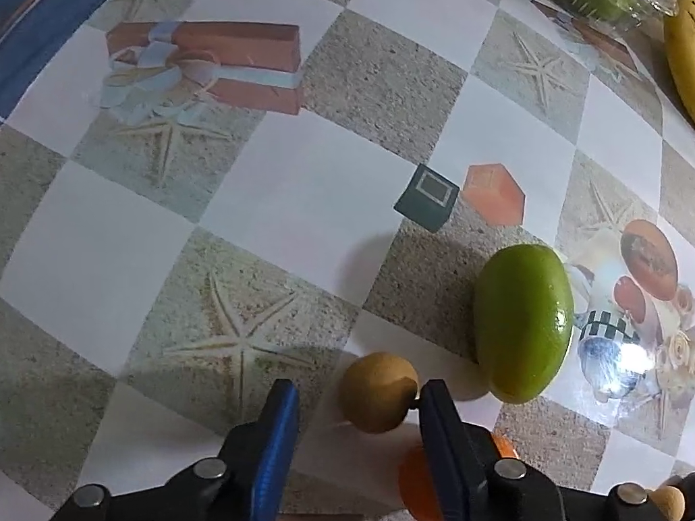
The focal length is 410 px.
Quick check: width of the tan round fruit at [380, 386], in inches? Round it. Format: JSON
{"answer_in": 1}
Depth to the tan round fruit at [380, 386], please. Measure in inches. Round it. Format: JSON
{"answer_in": 5}
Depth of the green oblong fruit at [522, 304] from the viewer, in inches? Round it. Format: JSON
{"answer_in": 5}
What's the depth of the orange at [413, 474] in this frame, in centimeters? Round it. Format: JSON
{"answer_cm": 11}
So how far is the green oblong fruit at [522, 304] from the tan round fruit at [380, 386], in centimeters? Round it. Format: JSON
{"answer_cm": 5}
